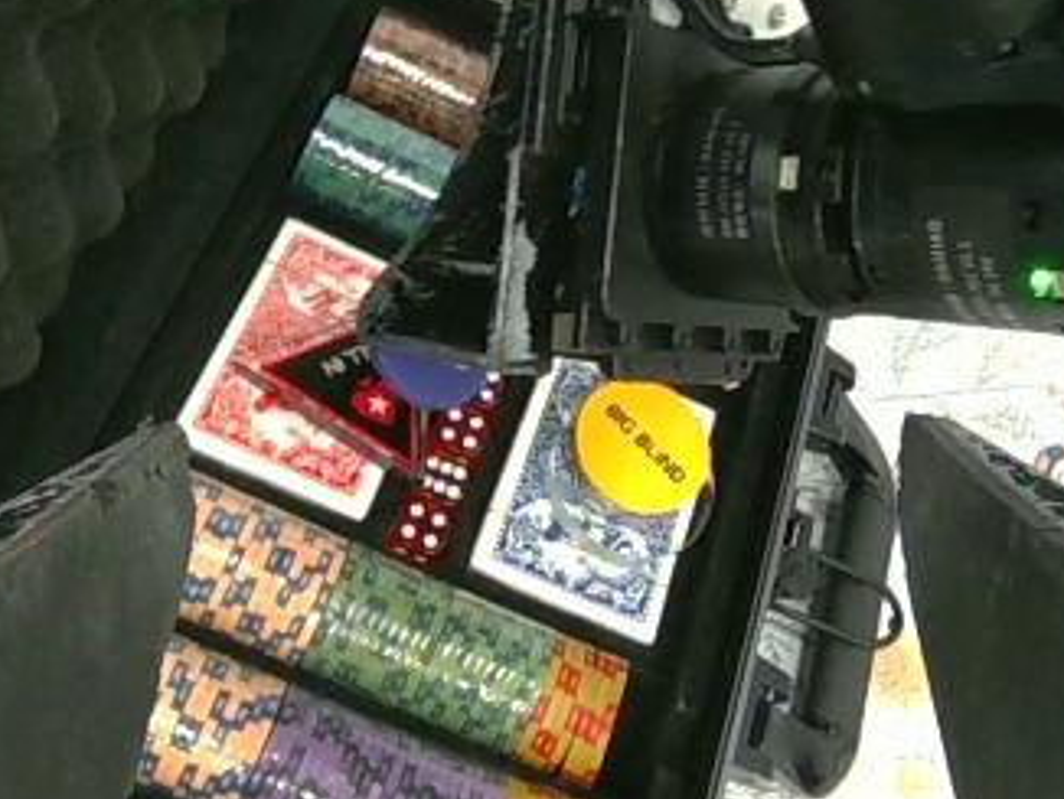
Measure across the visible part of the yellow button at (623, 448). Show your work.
Physical size ≈ 4.7 cm
Opposite edges: (576, 448), (709, 448)
Apparent size = 709 − 576 = 133 px
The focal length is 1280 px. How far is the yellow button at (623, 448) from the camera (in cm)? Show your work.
Distance from the camera = focal length × physical size ÷ apparent size = 1280 × 4.7 ÷ 133 = 45.2 cm
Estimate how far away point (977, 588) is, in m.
0.12
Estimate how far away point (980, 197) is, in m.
0.24
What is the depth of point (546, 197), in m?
0.30
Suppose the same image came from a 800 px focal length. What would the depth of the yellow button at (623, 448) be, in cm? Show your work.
Distance from the camera = focal length × physical size ÷ apparent size = 800 × 4.7 ÷ 133 = 28.3 cm
